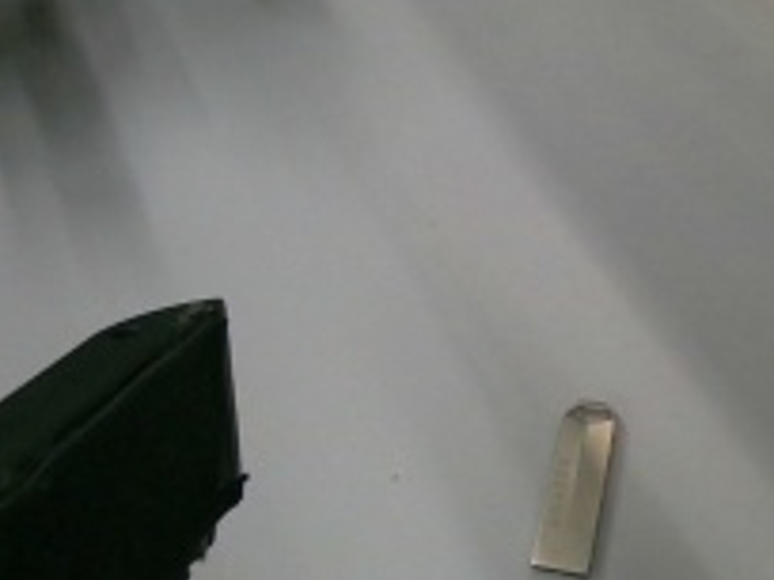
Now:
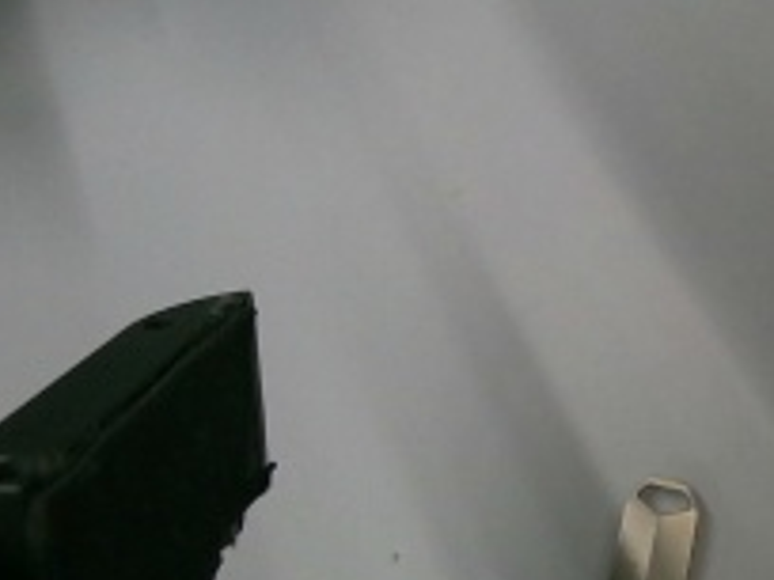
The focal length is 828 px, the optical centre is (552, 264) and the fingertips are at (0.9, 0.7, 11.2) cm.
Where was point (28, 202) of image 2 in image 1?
[112, 250]
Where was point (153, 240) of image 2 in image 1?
[206, 272]
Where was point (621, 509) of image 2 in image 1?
[559, 427]
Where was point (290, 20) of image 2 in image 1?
[305, 109]
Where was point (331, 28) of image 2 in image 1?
[337, 113]
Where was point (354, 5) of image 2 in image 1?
[354, 96]
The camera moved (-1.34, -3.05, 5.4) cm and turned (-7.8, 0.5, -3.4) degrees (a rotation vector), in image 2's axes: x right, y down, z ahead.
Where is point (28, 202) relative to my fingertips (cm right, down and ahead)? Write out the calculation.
Match in image 1: (112, 250)
Lens distortion: small
Without the rotation = (112, 250) rotated by (7.8, -0.5, 3.4) degrees = (102, 109)
Disparity in y = 109 - 202 = -93 px
Pixels from centre = 109 - 264 = -155 px
Depth = (focal length * move down - pixels from centre * move ahead) / disparity = (828 * (-3.05) - (-155) * 5.4) / (-93) = (-2525.4 - (-837)) / (-93) = -1688.4 / (-93) = 18.2 cm
Right of the camera = (x - centre x) * depth / focal length = (28 - 552) * 18.2 / 828 = -11.5 cm
Down from the camera = (y - centre y) * depth / focal length = (202 - 264) * 18.2 / 828 = -1.4 cm
Offset = (right, down, depth) - fingertips = (-11.5, -1.4, 18.2) - (0.9, 0.7, 11.2) = (-12.4, -2.1, 7.0) cm
Between the fingers? no
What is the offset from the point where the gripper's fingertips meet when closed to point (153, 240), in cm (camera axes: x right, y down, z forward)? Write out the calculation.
Match in image 1: (206, 272)
Lens distortion: small
Without the rotation = (206, 272) rotated by (7.8, -0.5, 3.4) degrees = (198, 137)
Disparity in y = 137 - 240 = -103 px
Pixels from centre = 137 - 264 = -127 px
Depth = (focal length * move down - pixels from centre * move ahead) / disparity = (828 * (-3.05) - (-127) * 5.4) / (-103) = (-2525.4 - (-685.8)) / (-103) = -1839.6 / (-103) = 17.9 cm
Right of the camera = (x - centre x) * depth / focal length = (153 - 552) * 17.9 / 828 = -8.6 cm
Down from the camera = (y - centre y) * depth / focal length = (240 - 264) * 17.9 / 828 = -0.5 cm
Offset = (right, down, depth) - fingertips = (-8.6, -0.5, 17.9) - (0.9, 0.7, 11.2) = (-9.5, -1.2, 6.7) cm
Between the fingers? no
